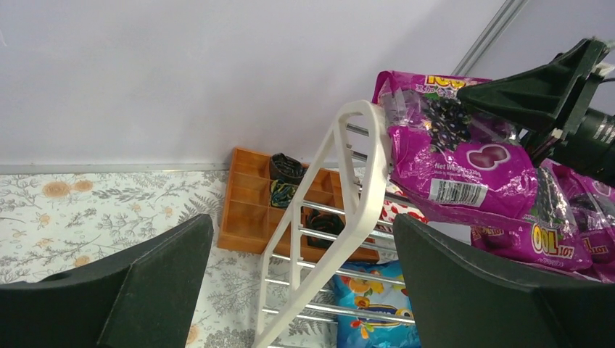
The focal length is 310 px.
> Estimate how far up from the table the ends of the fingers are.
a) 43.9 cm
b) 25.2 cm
a
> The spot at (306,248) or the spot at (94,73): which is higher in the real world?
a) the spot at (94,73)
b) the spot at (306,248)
a
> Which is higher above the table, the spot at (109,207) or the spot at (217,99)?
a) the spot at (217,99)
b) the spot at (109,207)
a
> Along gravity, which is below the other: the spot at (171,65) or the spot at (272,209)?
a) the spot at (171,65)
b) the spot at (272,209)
b
